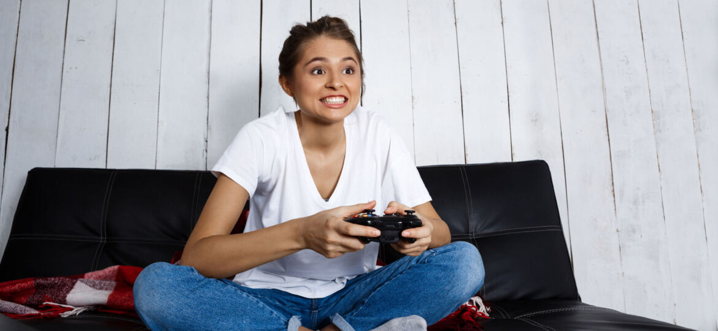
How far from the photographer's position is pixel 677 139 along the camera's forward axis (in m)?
1.96

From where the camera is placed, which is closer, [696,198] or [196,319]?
[196,319]

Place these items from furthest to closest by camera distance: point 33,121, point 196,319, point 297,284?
point 33,121, point 297,284, point 196,319

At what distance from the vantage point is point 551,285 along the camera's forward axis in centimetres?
138

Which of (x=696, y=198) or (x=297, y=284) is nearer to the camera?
(x=297, y=284)

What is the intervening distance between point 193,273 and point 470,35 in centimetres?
152

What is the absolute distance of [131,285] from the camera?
1290 millimetres

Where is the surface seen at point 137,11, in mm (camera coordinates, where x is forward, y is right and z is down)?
(1841, -897, -626)

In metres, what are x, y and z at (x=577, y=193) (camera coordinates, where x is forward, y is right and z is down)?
(1.90, 0.91, 0.12)

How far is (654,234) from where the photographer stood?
1901mm

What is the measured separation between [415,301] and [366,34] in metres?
1.25

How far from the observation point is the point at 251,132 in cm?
116

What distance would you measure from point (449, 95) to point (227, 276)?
4.07 feet

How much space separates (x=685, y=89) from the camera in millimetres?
1981

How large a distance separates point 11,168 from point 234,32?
1.01 m

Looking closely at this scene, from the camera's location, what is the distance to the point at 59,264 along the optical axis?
4.45 ft

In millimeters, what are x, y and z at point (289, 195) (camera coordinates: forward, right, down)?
(1163, -178, 76)

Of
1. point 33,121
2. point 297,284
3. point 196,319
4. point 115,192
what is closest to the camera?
point 196,319

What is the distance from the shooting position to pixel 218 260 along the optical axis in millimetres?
963

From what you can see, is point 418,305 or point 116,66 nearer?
point 418,305

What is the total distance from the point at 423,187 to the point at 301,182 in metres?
0.34

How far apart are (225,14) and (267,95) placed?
0.38 metres

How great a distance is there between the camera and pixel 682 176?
6.37 ft
